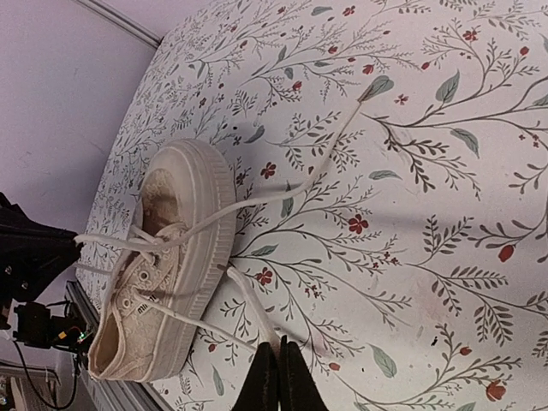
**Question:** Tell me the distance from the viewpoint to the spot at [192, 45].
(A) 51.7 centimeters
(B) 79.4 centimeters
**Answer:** A

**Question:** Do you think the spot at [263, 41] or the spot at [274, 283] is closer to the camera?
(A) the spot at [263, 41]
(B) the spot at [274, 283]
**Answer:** B

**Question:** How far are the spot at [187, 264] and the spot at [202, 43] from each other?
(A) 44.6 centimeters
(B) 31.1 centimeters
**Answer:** A

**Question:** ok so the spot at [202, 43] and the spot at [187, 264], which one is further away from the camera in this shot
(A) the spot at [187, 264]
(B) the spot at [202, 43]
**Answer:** B

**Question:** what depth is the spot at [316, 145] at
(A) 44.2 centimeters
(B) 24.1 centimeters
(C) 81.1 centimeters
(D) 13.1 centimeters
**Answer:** B

